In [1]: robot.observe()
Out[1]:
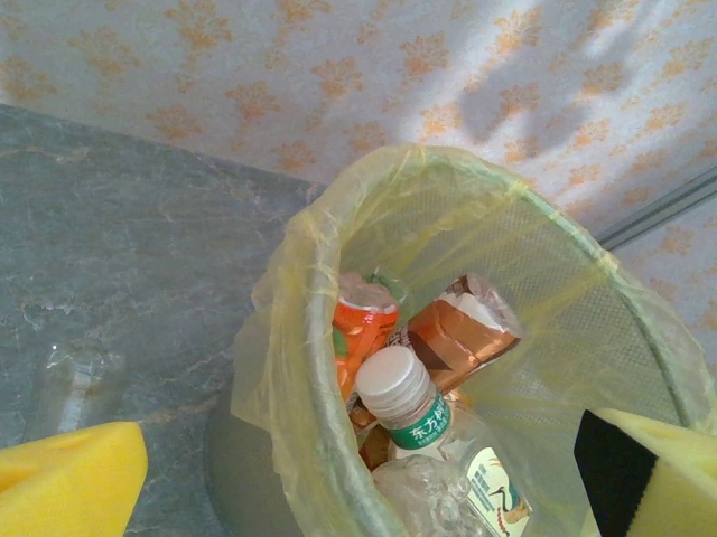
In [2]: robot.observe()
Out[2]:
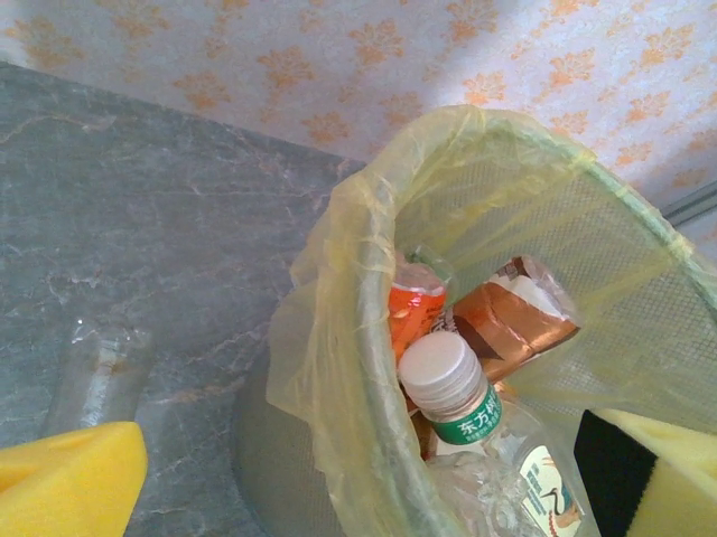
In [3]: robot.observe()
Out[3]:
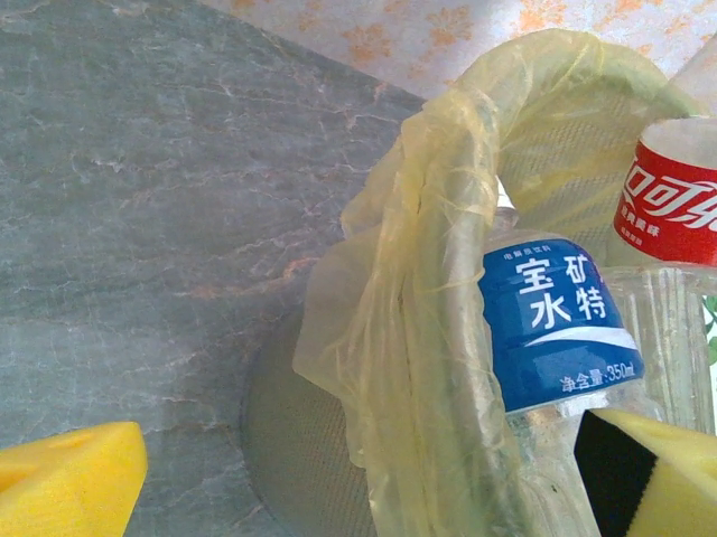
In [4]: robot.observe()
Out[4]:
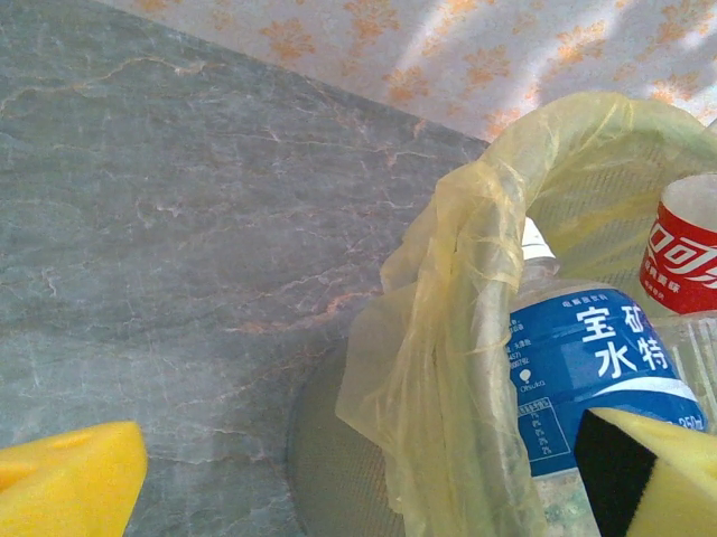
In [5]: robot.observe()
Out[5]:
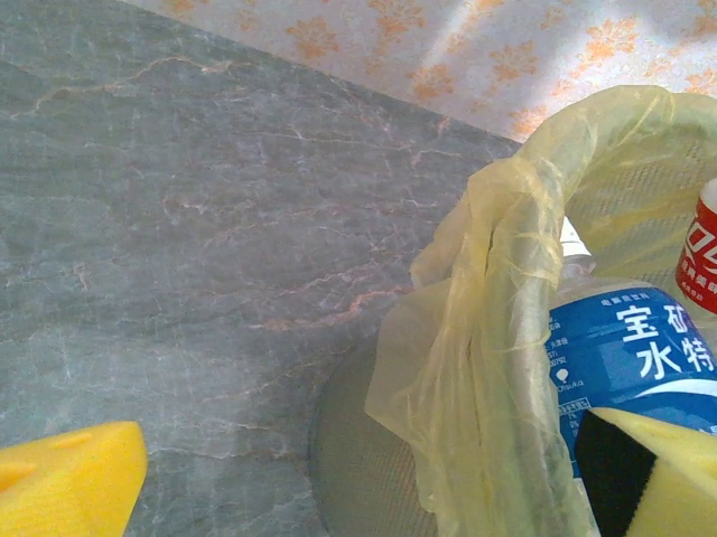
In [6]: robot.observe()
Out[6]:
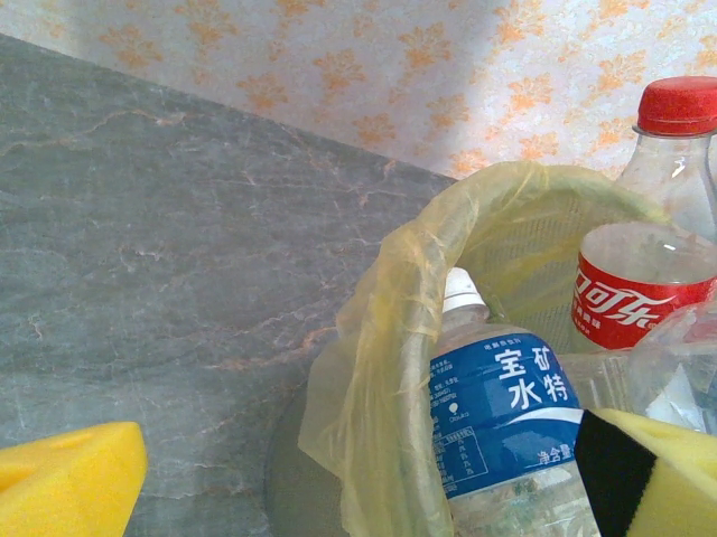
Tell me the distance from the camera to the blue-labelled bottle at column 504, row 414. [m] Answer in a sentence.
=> It's about 0.150 metres away.
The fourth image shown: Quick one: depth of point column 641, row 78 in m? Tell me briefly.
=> Around 0.498 metres.
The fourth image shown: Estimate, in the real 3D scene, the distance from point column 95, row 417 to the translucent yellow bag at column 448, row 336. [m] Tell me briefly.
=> Approximately 0.289 metres.
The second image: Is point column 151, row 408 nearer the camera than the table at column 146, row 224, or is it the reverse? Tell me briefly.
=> point column 151, row 408
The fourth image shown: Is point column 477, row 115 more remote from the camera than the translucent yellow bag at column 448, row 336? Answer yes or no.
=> Yes
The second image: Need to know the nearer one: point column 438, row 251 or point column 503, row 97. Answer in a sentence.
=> I'd say point column 438, row 251.
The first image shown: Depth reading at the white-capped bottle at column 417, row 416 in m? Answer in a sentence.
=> Its depth is about 0.244 metres.
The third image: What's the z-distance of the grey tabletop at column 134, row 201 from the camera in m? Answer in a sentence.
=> I'd say 0.351 metres.
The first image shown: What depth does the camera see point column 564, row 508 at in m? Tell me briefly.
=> 0.294 metres.
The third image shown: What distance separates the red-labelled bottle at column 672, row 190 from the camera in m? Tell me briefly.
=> 0.183 metres, roughly.
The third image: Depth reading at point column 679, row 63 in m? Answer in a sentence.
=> The camera is 0.522 metres from point column 679, row 63.
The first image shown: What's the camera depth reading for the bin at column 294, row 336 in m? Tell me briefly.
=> Approximately 0.170 metres.
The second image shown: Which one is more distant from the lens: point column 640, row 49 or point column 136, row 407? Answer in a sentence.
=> Point column 640, row 49 is further.
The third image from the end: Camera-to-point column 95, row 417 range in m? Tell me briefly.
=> Close to 0.306 metres.
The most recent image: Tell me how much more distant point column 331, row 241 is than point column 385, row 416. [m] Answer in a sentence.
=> It's 0.356 metres deeper.
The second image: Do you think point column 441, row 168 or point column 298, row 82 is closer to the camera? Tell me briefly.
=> Point column 441, row 168, it seems.
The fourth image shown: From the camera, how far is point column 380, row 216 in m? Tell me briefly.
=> Somewhere near 0.474 metres.
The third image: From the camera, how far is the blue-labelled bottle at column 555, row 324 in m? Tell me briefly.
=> Roughly 0.123 metres.
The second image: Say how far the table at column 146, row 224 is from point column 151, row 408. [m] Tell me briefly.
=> Approximately 0.170 metres.
